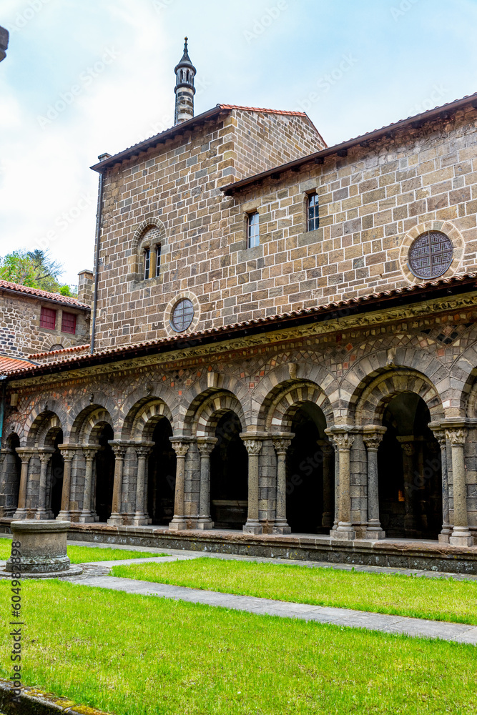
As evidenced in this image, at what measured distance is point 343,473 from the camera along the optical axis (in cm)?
1150

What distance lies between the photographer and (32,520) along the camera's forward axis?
9.36m

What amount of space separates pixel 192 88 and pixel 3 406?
44.3 feet

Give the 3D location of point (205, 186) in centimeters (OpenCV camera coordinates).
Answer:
(-91, -473, 1761)

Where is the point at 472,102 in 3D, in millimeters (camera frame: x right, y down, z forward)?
(4578, -4991, 12484)

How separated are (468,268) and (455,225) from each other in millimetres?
966

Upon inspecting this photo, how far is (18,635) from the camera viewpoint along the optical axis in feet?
17.1

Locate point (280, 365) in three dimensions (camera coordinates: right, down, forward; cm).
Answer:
(85, 15, 1284)

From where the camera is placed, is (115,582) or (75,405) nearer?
(115,582)

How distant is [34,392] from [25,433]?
3.95 ft

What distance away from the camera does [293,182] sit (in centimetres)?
1551

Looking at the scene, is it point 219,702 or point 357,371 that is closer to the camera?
point 219,702

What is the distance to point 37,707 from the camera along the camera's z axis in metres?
3.87

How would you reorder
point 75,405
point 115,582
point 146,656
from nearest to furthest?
point 146,656 → point 115,582 → point 75,405

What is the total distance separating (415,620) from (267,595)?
189 centimetres

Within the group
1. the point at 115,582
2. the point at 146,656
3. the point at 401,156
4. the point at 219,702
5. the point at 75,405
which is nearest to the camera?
the point at 219,702

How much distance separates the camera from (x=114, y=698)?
3.92m

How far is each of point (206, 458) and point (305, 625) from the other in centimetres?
868

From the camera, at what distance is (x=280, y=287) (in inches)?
598

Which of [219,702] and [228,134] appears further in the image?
[228,134]

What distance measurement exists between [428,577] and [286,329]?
5.27 metres

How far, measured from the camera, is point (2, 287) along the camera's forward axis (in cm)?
2652

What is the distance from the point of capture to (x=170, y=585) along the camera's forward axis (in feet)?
27.3
